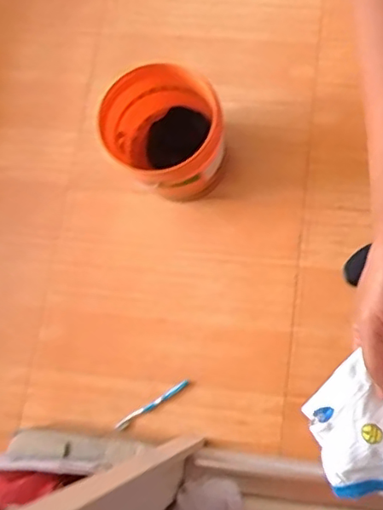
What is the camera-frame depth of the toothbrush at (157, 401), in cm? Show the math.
Opposite edges: (114, 429), (190, 380)
Real span across the view ≈ 20.2 cm
Span in the image = √((190 − 114)² + (429 − 380)²) = 90 px
Focal length ≈ 570 px
Distance = focal length × real span ÷ span in the image = 570 × 20.2 ÷ 90 = 127.9 cm
